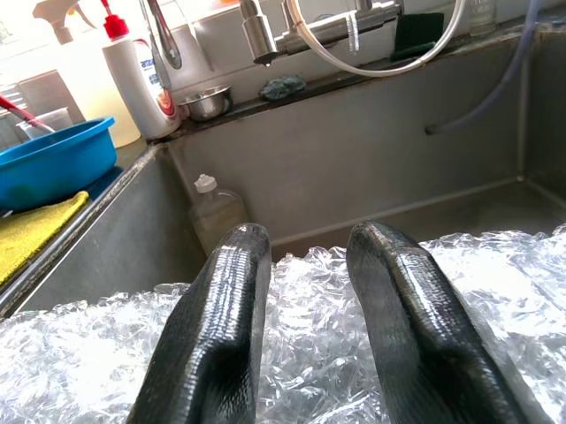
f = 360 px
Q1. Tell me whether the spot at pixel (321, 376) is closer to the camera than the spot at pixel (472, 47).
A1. yes

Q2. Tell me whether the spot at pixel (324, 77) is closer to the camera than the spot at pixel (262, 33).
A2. no

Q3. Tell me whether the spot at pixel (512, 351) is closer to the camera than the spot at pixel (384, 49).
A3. yes

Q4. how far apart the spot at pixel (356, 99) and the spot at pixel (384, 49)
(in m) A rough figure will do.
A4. about 0.09 m

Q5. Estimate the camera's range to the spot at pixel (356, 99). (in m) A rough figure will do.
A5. about 0.50 m

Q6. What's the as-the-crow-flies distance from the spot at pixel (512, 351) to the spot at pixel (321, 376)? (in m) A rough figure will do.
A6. about 0.05 m

